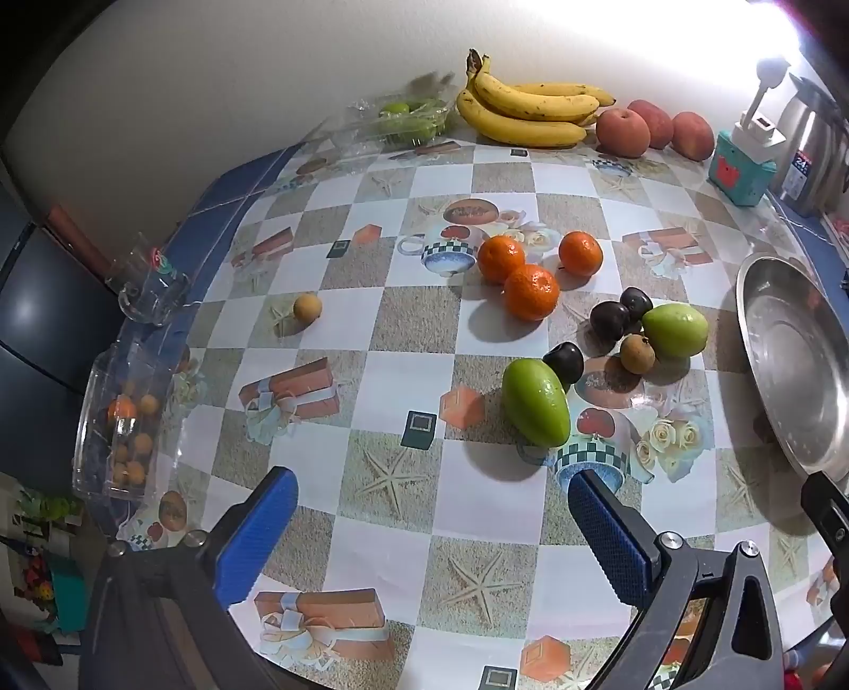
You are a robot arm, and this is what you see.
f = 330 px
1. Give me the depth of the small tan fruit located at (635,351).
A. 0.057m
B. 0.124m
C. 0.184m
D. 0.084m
C.
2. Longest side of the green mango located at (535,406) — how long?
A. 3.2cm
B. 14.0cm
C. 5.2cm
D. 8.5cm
C.
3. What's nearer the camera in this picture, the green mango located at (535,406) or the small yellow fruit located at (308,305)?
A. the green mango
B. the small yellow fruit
A.
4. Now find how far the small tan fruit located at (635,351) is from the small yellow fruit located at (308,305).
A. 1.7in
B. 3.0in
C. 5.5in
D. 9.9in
D.
